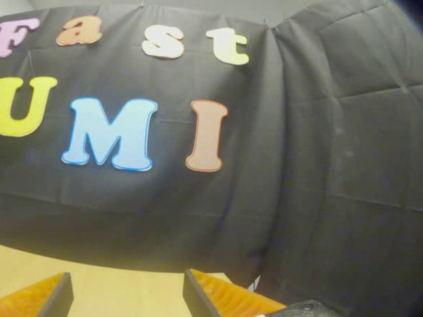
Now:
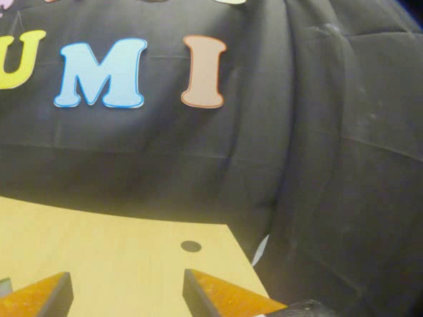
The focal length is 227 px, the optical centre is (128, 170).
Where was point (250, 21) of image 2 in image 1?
[250, 82]
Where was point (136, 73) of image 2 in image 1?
[146, 136]
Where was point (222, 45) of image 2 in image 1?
[224, 110]
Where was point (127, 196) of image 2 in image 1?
[130, 252]
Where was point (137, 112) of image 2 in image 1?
[144, 175]
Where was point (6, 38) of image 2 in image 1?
[14, 79]
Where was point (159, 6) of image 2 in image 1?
[169, 65]
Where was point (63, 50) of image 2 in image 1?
[74, 103]
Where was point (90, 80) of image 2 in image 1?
[100, 139]
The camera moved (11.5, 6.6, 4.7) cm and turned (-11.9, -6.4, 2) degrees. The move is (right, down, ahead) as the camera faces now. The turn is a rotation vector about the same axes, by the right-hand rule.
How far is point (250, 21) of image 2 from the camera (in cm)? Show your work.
Same point in image 1: (250, 82)
Lens distortion: too large to triangulate
Depth ≈ 59.5 cm
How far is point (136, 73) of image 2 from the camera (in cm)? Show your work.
Same point in image 1: (146, 136)
Lens distortion: too large to triangulate
Depth ≈ 71.8 cm
